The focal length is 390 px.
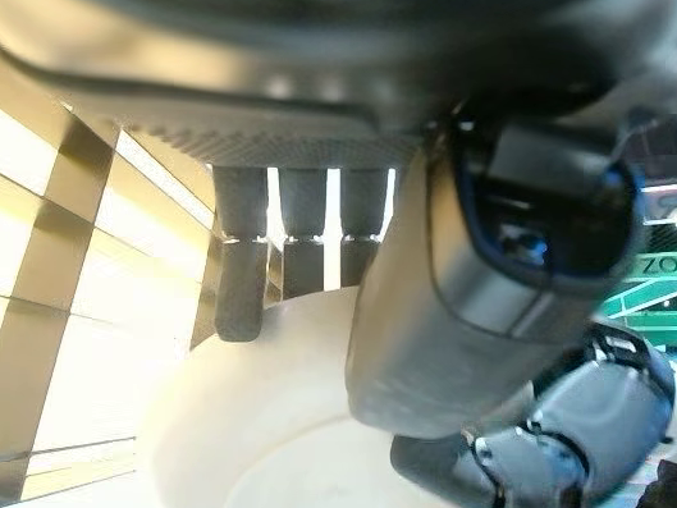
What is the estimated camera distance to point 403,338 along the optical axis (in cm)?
6.9

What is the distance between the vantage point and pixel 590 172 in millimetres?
53

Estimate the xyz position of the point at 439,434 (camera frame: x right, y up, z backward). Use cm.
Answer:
(2.7, -4.8, -10.1)

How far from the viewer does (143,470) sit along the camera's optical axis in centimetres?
13.0

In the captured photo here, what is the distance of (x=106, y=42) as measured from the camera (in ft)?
0.157

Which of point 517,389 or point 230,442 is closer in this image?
point 517,389

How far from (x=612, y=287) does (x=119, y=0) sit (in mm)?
67

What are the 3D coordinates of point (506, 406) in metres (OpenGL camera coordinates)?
(0.064, -0.058, -0.144)

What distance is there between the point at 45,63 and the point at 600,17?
6.6 centimetres

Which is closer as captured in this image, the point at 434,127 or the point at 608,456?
the point at 434,127

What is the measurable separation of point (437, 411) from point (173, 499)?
0.098m

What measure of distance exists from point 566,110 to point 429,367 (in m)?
0.047

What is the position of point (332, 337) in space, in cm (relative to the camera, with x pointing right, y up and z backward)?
(-0.2, -2.6, -12.1)

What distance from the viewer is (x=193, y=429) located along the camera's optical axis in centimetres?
12.9

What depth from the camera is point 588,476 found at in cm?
14.3

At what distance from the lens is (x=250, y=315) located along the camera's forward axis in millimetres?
126

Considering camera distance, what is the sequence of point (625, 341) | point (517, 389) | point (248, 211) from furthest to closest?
1. point (625, 341)
2. point (248, 211)
3. point (517, 389)

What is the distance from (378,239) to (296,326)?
4.0cm

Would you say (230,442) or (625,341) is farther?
(625,341)

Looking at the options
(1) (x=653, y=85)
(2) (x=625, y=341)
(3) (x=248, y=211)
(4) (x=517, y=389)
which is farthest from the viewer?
(2) (x=625, y=341)

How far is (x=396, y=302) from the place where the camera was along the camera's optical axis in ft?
0.222

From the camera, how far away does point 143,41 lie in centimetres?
4.7

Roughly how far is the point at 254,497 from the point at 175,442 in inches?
1.52
